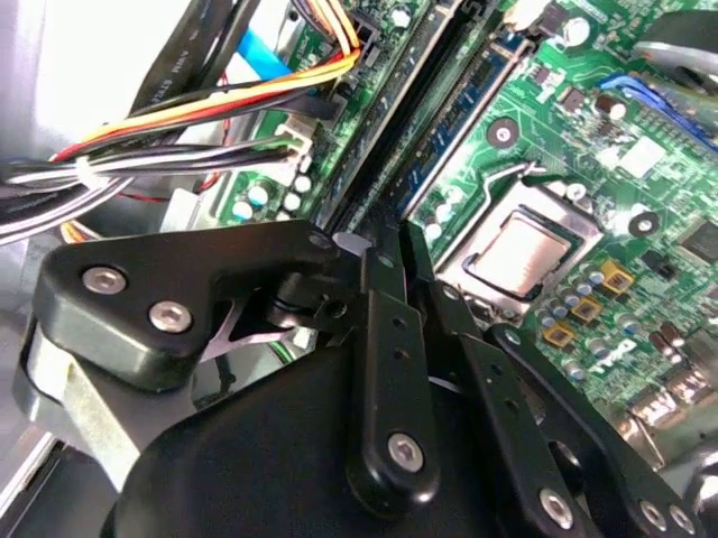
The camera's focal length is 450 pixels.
When the spot at pixel [91, 365] and the spot at pixel [660, 81] are compared by camera distance, the farther is the spot at pixel [660, 81].
The depth of the spot at pixel [285, 55] is 0.155 m.
The spot at pixel [254, 64] has a depth from the camera of 0.118 m.
From the viewpoint of this photo, the spot at pixel [244, 284] is 0.097 m away.
The camera sees the spot at pixel [119, 170] at a depth of 0.120 m.
The spot at pixel [447, 124] sits 0.155 m from the camera.
